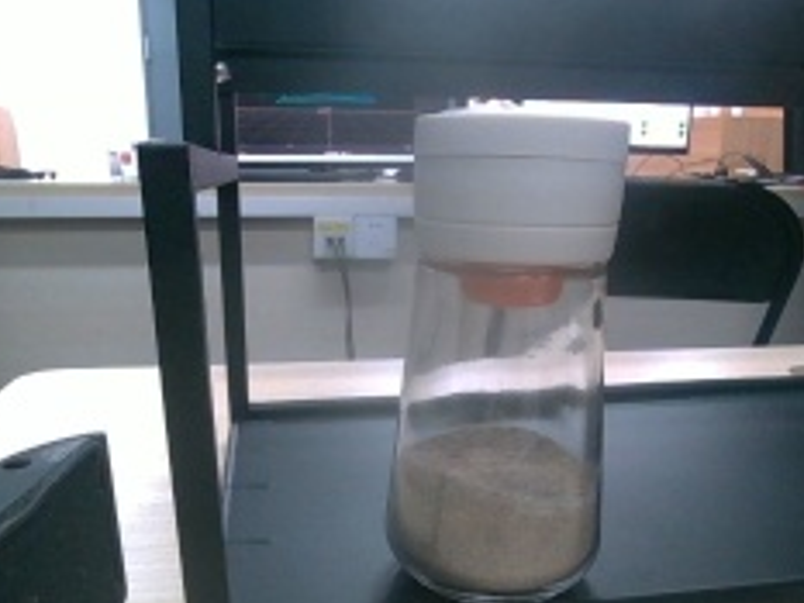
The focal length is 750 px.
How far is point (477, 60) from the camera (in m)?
0.348
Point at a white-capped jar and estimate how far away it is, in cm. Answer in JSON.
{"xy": [505, 360], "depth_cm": 22.7}
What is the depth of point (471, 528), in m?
0.241
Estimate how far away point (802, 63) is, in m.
0.379
